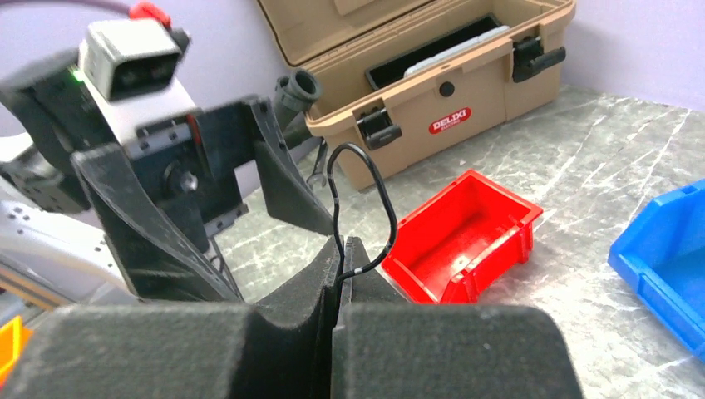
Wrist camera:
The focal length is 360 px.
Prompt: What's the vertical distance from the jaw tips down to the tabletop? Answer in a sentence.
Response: The drop is 32.7 cm.

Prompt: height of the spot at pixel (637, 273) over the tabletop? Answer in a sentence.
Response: Its height is 5.5 cm.

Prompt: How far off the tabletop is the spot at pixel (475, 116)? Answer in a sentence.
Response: Its height is 5.2 cm.

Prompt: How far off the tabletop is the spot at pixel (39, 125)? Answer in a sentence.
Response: Its height is 38.1 cm.

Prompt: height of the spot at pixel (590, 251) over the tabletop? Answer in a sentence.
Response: Its height is 0.0 cm.

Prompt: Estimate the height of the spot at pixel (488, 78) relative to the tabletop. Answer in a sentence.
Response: It's 11.8 cm up.

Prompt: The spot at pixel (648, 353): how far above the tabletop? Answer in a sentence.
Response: It's 0.0 cm up.

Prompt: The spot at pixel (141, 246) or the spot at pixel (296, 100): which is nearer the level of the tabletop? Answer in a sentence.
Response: It's the spot at pixel (296, 100).

